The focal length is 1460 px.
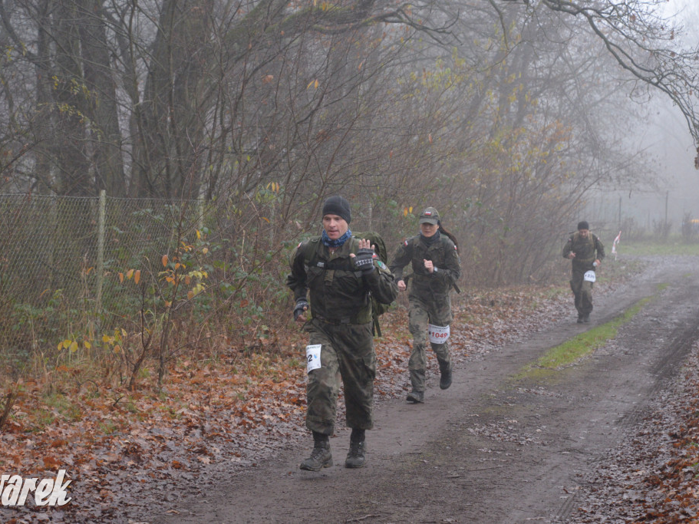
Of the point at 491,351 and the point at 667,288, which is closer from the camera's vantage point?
the point at 491,351

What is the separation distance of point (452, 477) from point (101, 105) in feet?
49.9

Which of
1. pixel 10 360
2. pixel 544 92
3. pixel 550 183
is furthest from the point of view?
pixel 544 92

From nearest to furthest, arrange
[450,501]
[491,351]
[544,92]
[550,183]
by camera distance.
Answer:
[450,501] → [491,351] → [550,183] → [544,92]

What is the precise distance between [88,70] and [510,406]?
1201 centimetres

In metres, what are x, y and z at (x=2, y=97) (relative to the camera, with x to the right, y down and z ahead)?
(-5.91, -2.81, 24.76)

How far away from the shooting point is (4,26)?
81.0ft

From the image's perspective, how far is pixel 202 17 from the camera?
74.5ft

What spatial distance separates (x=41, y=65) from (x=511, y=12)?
25.7 meters

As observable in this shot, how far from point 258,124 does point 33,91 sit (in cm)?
471

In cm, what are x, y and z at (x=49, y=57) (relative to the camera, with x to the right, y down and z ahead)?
(-495, -337, 2397)

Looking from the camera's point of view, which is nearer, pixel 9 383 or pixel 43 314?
pixel 9 383

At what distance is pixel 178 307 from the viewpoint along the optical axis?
15427 mm

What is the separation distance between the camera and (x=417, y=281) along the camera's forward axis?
17.2 m

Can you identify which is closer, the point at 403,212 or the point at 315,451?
the point at 315,451

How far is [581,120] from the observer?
51863mm

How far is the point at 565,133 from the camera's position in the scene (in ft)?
137

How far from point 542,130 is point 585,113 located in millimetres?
11274

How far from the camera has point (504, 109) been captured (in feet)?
136

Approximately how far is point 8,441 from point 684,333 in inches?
657

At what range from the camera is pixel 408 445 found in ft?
41.9

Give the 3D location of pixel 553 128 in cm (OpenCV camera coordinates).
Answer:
(569, -372, 4063)

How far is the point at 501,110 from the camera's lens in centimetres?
3931
